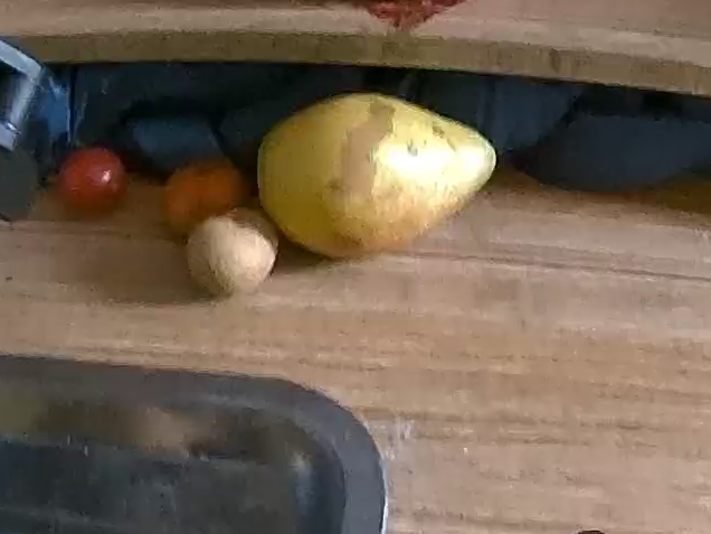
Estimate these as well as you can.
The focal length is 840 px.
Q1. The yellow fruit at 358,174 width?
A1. 6.3 cm.

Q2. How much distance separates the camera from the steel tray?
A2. 21.6 cm.

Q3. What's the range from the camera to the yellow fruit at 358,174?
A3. 24.2 cm.

